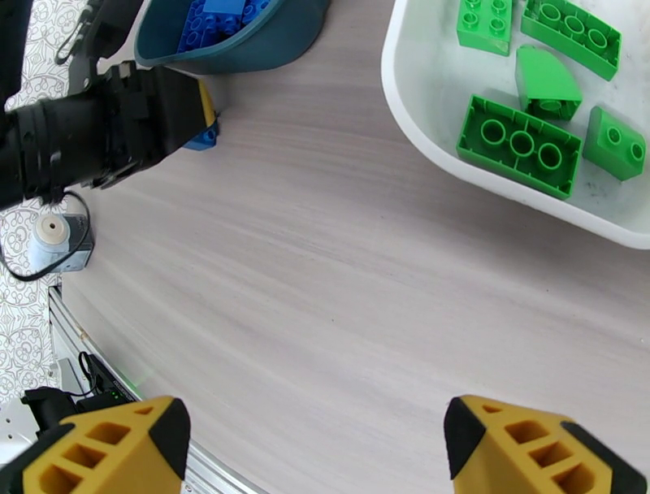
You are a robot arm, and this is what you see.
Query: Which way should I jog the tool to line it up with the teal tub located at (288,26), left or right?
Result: left
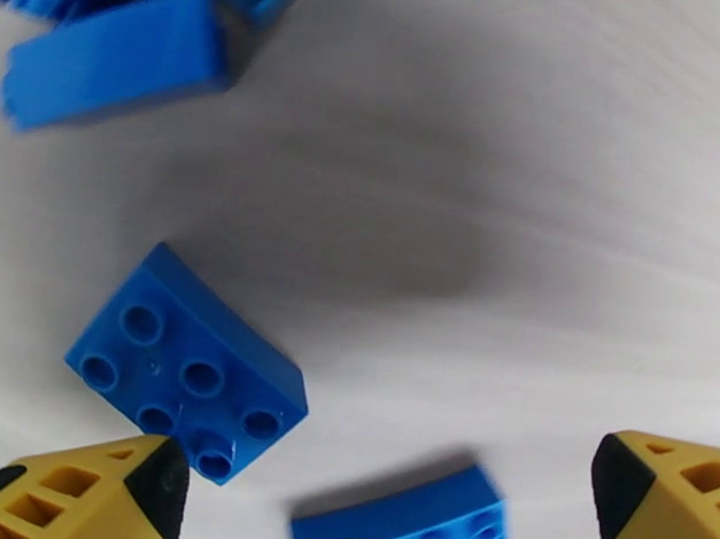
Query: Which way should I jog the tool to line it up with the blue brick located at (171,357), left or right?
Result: left
